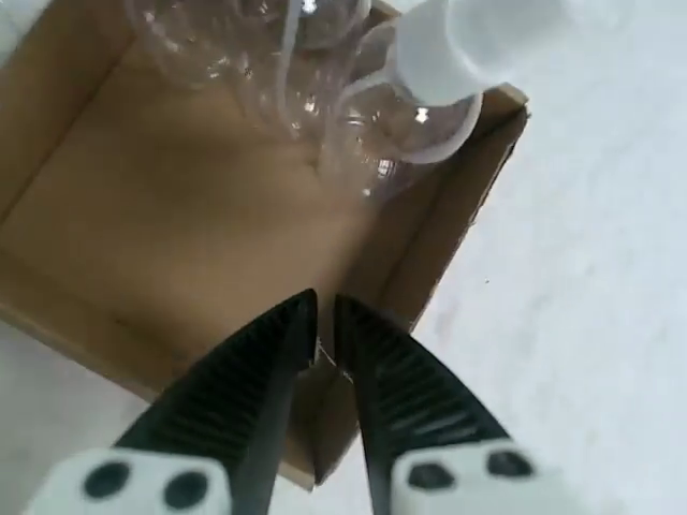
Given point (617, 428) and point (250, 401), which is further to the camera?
point (617, 428)

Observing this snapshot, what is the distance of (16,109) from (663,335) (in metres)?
0.287

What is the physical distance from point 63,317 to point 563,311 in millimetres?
207

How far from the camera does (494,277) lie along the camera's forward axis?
224 mm

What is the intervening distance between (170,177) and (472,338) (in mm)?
154

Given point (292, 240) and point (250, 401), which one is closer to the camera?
point (250, 401)

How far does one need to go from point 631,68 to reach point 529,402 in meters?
0.177

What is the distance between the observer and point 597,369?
222 millimetres

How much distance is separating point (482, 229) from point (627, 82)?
0.366 feet

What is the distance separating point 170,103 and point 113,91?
0.082 ft

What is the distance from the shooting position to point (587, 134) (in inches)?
9.46

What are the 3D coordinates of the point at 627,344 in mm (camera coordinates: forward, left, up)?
(225, -126, -40)

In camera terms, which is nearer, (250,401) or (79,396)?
(250,401)

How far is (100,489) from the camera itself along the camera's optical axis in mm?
72

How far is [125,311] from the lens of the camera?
8.08 inches

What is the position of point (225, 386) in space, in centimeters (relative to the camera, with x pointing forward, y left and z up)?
(10.0, 2.7, -2.7)

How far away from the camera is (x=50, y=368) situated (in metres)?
0.198

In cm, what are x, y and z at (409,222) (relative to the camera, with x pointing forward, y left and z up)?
(22.5, -2.6, 1.6)

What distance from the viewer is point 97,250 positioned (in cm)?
20.8

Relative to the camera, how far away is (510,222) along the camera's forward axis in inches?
9.02

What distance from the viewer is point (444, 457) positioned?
8.0 centimetres
